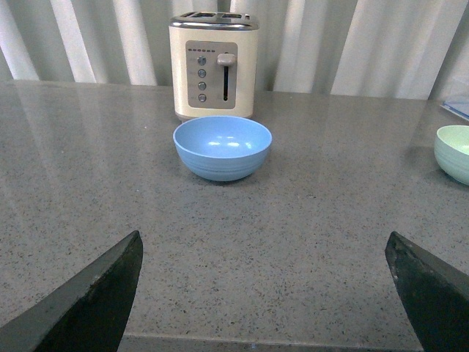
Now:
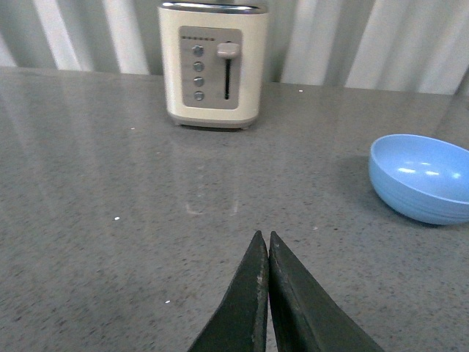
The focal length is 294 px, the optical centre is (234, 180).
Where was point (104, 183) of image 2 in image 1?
[125, 166]
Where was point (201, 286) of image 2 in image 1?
[207, 232]
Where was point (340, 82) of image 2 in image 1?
[325, 90]
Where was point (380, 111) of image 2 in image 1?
[360, 114]
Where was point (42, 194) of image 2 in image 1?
[76, 174]
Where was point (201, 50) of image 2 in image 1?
[204, 59]
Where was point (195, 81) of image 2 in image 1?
[199, 85]
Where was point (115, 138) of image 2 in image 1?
[131, 134]
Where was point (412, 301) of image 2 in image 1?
[369, 241]
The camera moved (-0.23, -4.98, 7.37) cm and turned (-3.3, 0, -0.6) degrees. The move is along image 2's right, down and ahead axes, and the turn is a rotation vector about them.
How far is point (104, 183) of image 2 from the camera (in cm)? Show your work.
Same point in image 1: (125, 166)
Lens distortion: small
Corrected for the turn = (125, 166) rotated by (3.3, 0, 0.6) degrees = (125, 148)
Shift in y = 148 − 183 = -35 px
Pixels from centre = 148 − 180 = -32 px
Depth = (focal length × move down − pixels from centre × move ahead) ÷ shift = (294 × (-4.98) − (-32) × 7.37) ÷ (-35) = (-1464.12 − (-235.84)) ÷ (-35) = -1228.28 ÷ (-35) = 35.1 cm
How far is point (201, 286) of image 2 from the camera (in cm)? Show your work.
Same point in image 1: (207, 232)
Lens distortion: small
Corrected for the turn = (207, 232) rotated by (3.3, 0, 0.6) degrees = (207, 214)
Shift in y = 214 − 286 = -72 px
Pixels from centre = 214 − 180 = 34 px
Depth = (focal length × move down − pixels from centre × move ahead) ÷ shift = (294 × (-4.98) − 34 × 7.37) ÷ (-72) = (-1464.12 − 250.58) ÷ (-72) = -1714.7 ÷ (-72) = 23.8 cm
